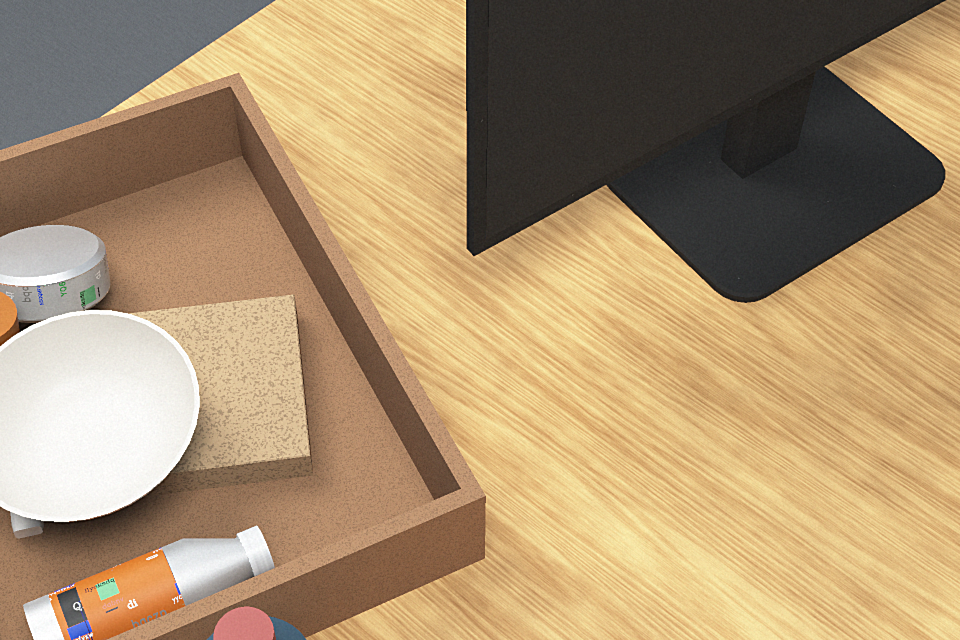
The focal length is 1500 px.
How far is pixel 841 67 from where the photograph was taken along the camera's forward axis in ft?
3.974

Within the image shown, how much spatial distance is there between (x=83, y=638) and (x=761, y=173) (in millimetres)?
590

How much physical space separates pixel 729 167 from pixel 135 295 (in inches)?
17.59

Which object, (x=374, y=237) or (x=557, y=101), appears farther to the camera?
(x=374, y=237)

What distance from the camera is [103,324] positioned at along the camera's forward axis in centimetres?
95.8

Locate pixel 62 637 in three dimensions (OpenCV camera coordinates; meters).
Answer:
(-0.236, 0.180, 0.850)

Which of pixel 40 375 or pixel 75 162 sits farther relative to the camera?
pixel 75 162

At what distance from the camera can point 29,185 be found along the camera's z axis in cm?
106.8

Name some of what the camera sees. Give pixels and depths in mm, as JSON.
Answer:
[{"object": "can", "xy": [53, 271], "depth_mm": 997}, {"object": "monitor", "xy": [663, 88], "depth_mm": 954}]

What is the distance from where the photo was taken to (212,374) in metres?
0.988

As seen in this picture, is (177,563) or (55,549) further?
(55,549)

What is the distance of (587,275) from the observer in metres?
1.077

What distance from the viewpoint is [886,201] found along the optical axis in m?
1.109

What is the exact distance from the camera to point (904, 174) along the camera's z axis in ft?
3.693

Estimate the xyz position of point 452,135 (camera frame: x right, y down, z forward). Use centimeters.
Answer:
(-2.1, -14.3, 116.2)

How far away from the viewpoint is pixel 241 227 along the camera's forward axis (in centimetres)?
109.9

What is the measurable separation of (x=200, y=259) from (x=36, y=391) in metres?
0.172

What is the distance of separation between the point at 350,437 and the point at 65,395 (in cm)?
18.5
